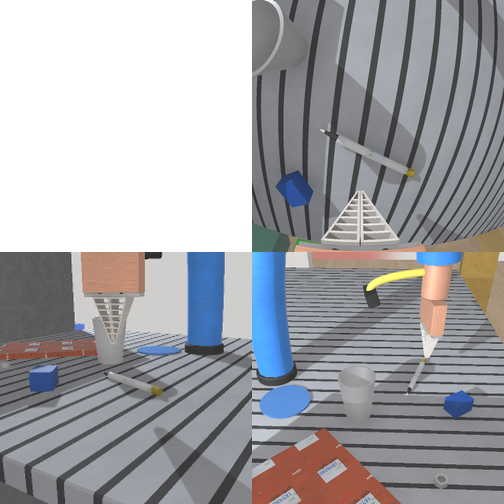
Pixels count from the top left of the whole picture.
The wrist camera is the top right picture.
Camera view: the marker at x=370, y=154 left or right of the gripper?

right

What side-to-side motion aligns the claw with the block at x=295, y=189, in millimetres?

92 left

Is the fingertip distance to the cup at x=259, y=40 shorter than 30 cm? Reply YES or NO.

YES

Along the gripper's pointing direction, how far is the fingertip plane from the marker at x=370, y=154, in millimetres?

56

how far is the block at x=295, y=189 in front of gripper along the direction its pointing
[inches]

1.4

